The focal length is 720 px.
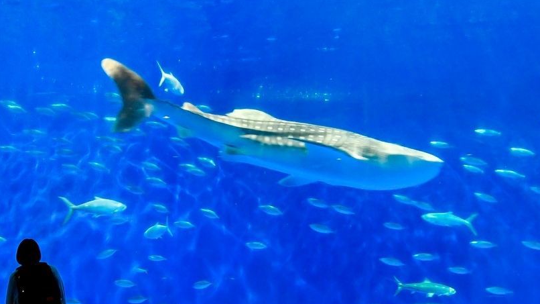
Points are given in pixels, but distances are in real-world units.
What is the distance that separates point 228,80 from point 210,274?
6.61 meters

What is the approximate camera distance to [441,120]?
77.8ft

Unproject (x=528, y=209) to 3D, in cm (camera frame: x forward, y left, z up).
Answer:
(2181, -715, -161)

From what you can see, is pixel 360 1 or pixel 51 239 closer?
pixel 51 239

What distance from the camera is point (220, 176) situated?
2064 cm

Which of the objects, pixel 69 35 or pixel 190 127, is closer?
pixel 190 127

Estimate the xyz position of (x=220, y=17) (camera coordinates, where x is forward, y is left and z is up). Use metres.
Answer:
(22.74, 1.59, 4.22)

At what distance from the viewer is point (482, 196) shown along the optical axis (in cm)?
1420

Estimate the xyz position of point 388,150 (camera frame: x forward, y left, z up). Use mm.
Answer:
(10684, -1629, 17)

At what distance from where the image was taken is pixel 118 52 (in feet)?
81.9

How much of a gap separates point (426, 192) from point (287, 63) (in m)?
6.04

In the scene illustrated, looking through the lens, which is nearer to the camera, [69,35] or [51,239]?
[51,239]

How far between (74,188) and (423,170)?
1221 cm

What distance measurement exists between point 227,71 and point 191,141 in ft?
11.7

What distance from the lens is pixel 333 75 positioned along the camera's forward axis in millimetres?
25929

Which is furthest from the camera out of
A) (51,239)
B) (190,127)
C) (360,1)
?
(360,1)

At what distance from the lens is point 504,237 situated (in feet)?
68.6

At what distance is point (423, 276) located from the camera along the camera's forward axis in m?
20.2

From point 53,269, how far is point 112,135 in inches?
699

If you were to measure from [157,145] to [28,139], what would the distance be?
5.52 metres

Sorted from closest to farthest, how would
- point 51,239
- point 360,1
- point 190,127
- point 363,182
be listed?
point 190,127
point 363,182
point 51,239
point 360,1

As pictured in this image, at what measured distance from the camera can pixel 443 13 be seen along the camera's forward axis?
916 inches

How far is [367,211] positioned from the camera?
21094mm
